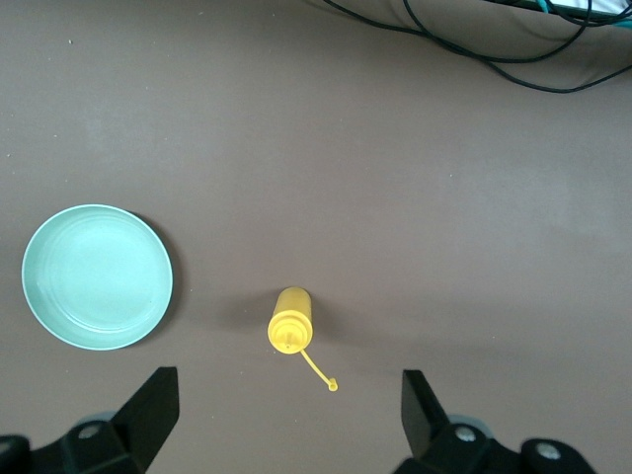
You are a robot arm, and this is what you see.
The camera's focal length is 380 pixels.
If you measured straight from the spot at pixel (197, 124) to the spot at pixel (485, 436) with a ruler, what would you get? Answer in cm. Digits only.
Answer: 50.9
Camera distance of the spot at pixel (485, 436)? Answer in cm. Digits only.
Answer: 10.4
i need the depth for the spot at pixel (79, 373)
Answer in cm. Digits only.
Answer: 54.3
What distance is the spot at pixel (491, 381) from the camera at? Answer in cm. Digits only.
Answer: 56.2
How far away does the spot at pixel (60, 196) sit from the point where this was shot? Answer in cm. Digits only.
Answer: 52.0
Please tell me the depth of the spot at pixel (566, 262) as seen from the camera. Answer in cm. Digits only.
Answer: 55.0
